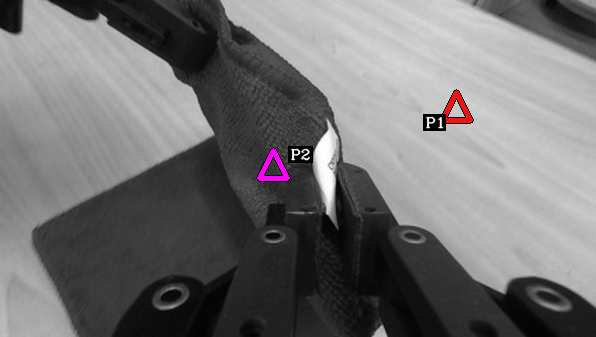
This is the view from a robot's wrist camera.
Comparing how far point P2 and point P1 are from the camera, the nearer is point P2.
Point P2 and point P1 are 0.210m apart.
